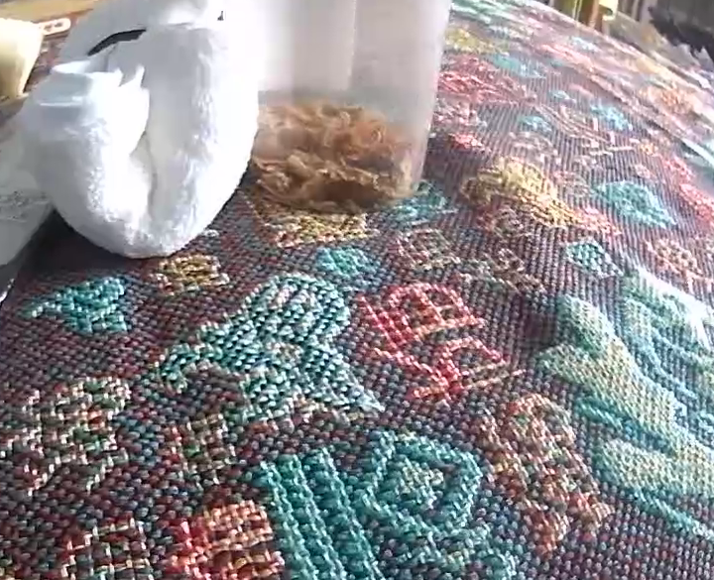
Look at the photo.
[request] Camera-wise, the point at (493, 183) or the point at (158, 217), which is closer?
[reply] point at (158, 217)
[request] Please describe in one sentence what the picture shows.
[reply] A white fluffy item and a translucent container partly filled with brown, curly material rest on a dark woven fabric decorated with teal, red and yellow motifs.
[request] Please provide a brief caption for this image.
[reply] Clear container and white cloth on patterned fabric
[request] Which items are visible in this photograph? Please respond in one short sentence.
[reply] A white fluffy cloth item, a clear container with brown curly material inside, and a multicoloured patterned woven fabric are visible.
[request] I'm wondering how far the jar at (342, 42) is from the tabletop at (545, 329). Measure in centimetres.
[reply] 11.5
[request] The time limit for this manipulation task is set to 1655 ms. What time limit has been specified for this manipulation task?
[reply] 1655 ms
